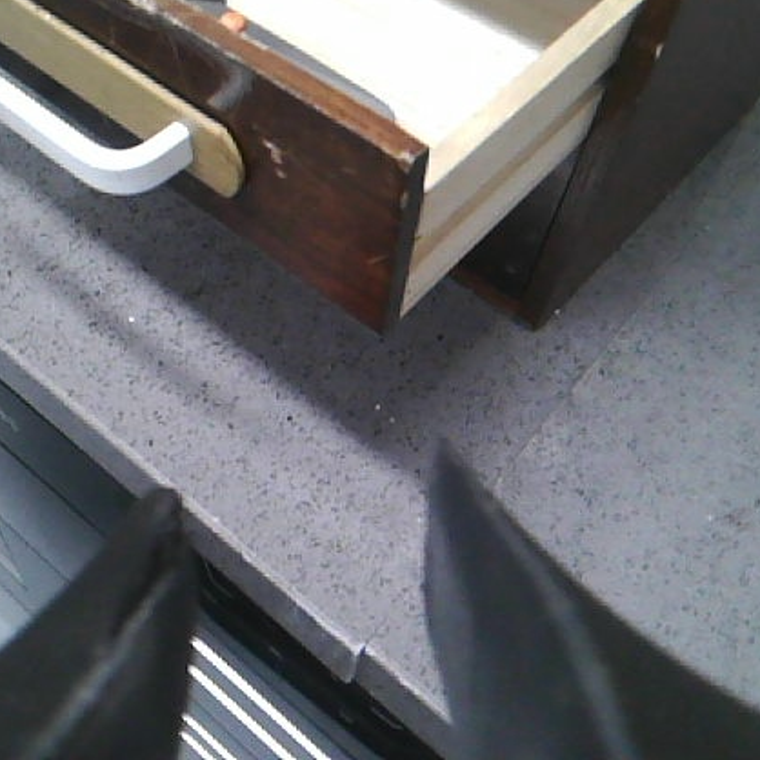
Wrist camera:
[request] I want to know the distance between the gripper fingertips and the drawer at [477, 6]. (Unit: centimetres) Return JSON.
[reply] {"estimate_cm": 31.7}
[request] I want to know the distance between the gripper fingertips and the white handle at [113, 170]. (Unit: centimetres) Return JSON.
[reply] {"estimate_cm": 17.9}
